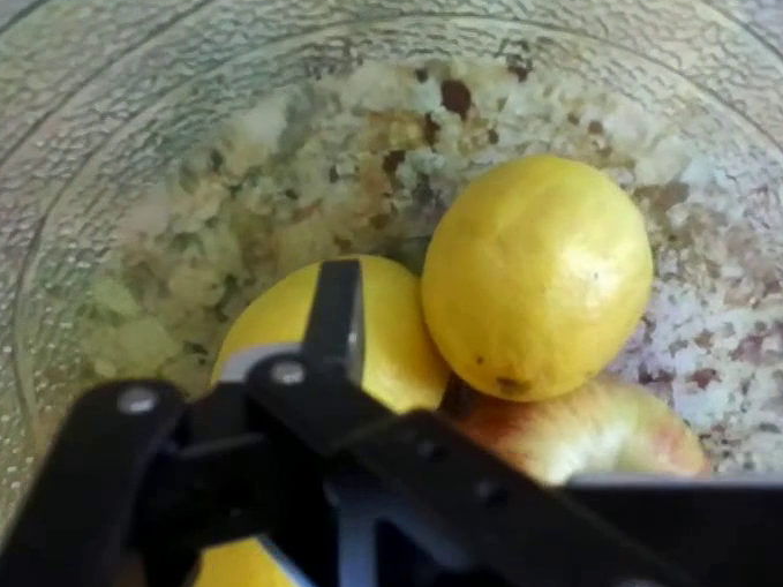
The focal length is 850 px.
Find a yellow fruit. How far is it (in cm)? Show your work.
Pixel: (539, 264)
Edges: (456, 373), (613, 183)
Size in the image = sqrt((613 - 456)**2 + (373 - 183)**2) = 246 px
Physical size ~ 6.0 cm
Distance = focal length * physical size / size in the image = 850 * 6.0 / 246 = 20.7 cm
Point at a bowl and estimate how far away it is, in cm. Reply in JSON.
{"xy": [107, 62], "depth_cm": 17.8}
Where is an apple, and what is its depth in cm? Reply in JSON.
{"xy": [604, 428], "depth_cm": 21.4}
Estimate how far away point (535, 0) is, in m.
0.19
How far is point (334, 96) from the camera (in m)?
0.24
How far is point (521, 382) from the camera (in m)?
0.20
